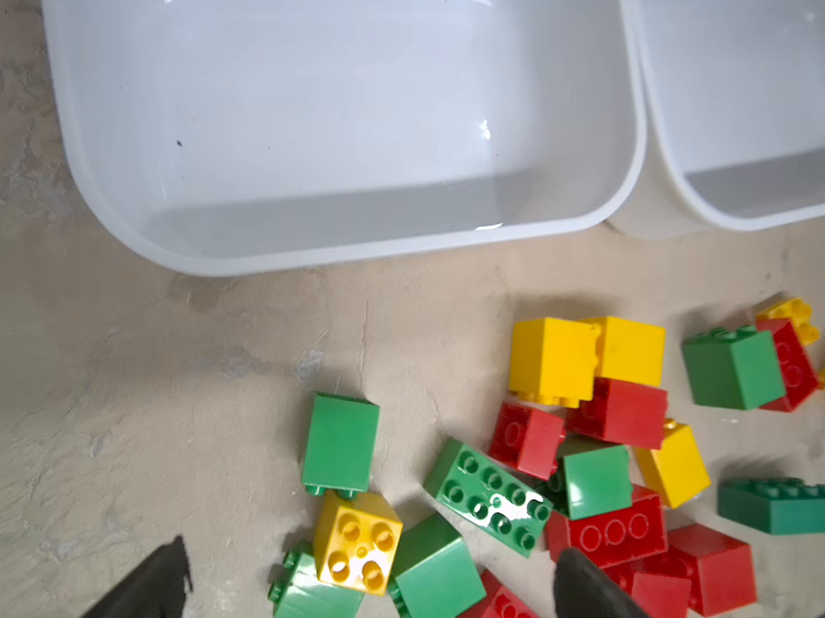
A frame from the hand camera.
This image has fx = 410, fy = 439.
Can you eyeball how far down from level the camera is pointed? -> 71°
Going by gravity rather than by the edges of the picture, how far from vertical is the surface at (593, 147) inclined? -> 6°
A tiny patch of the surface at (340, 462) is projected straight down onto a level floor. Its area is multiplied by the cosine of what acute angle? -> 2°
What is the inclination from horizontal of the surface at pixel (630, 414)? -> 1°
